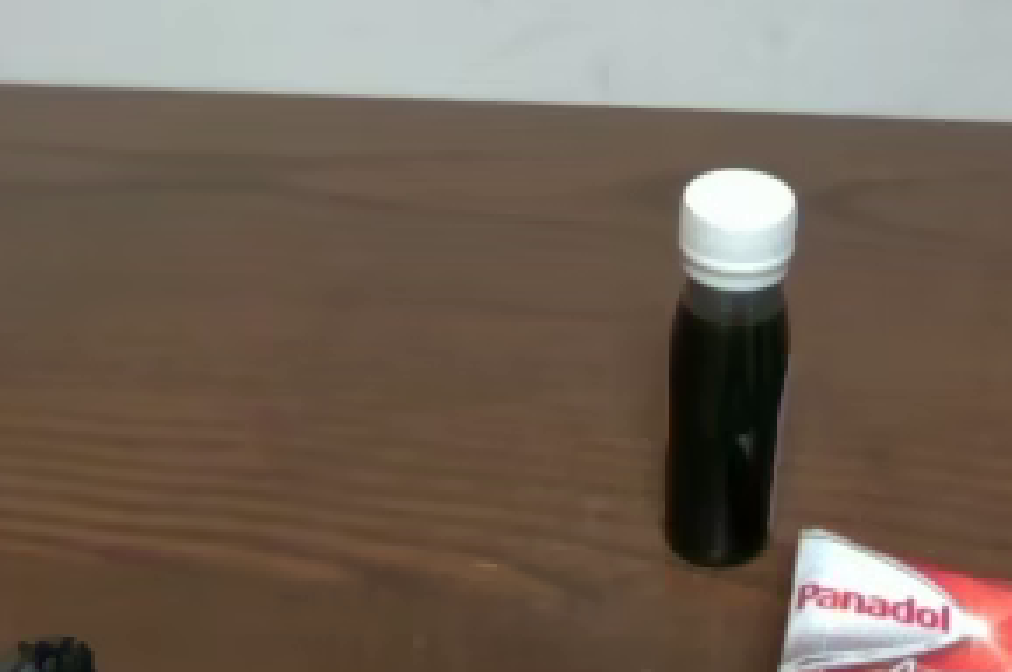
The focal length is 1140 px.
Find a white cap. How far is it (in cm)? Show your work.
Pixel: (737, 208)
Edge pixels: (738, 169), (738, 288)
Span in pixels = 288 - 169 = 119 px
Physical span: about 3.2 cm
Distance from the camera = focal length * physical span / span in pixels = 1140 * 3.2 / 119 = 30.7 cm
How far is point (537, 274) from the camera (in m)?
0.474
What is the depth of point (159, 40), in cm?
62.2
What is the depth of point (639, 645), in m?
0.309
